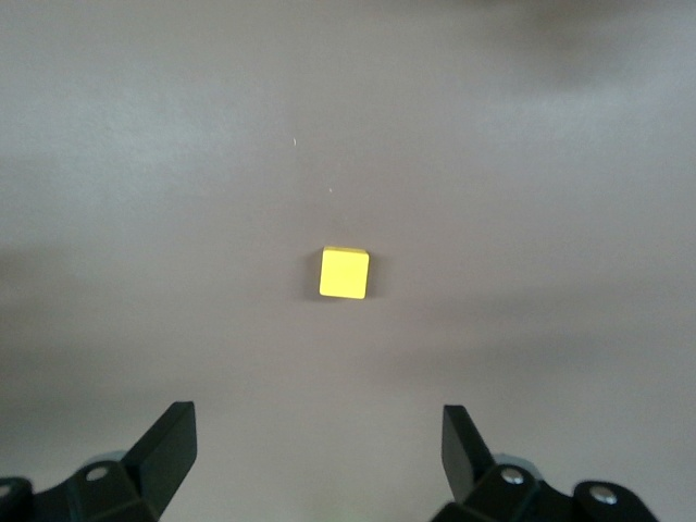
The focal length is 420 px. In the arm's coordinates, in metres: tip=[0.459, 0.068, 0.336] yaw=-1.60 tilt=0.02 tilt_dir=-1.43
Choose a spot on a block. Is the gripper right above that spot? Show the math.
Block: at (344, 265)
Going straight down, the gripper lands at: (331, 287)
Offset right in the image ≈ 0.013 m
Offset up in the image ≈ 0.023 m
Image right, in the arm's axes = (cos(yaw), sin(yaw)) = (cos(-1.60), sin(-1.60)) = (-0.029, -1.000)
Image up, in the arm's axes = (-sin(yaw), cos(yaw)) = (1.000, -0.029)
Move = offset right × image right + offset up × image up = 0.013 × (-0.029, -1.000) + 0.023 × (1.000, -0.029) = (0.023, -0.014) m
New position = tip + move = (0.459, 0.068) + (0.023, -0.014) = (0.482, 0.054) m
Distance to move = √(0.023² + (-0.014)²) = 0.027 m
Lined up (within 0.02 m)? 0.027 ≥ 0.02, so no
